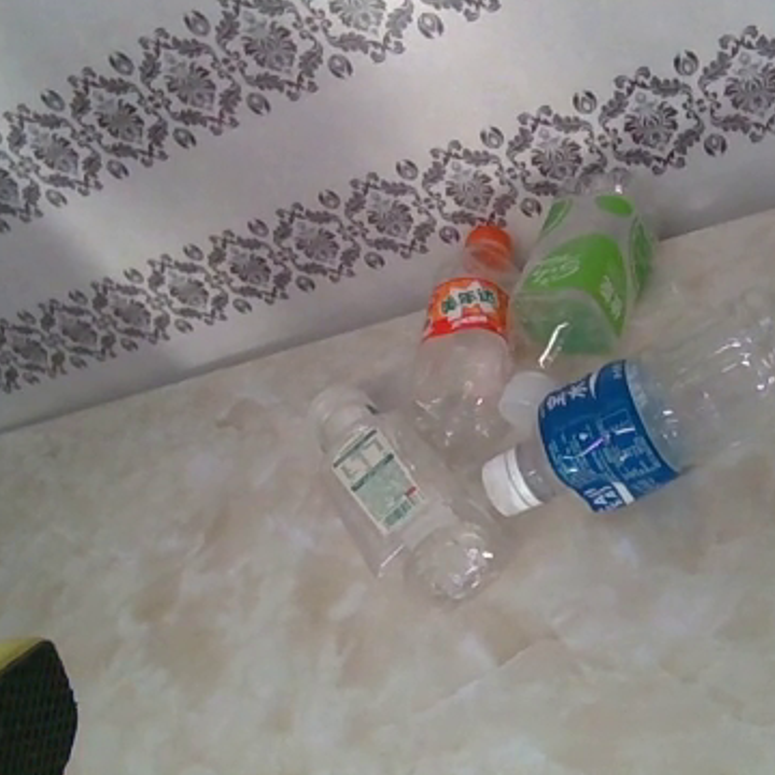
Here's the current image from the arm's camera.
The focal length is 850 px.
If someone named the wrong side of the orange-cap bottle located at (463, 341) for the blue-label bottle located at (631, 427) from the camera's view, which side would a correction say: right or left?
A: left
B: right

B

Suppose the blue-label bottle located at (631, 427) and the orange-cap bottle located at (463, 341) swapped spots. In the image, which side of the orange-cap bottle located at (463, 341) would the blue-label bottle located at (631, 427) then be on: right or left?
A: right
B: left

B

Which word, right or left, makes 'the green-label bottle located at (586, 276) is not to the ___ of the gripper' false from the camera's view?
A: right
B: left

A

Seen from the camera, would moving leftward make the gripper's sideways miss of the green-label bottle located at (586, 276) worse?
A: yes
B: no

A

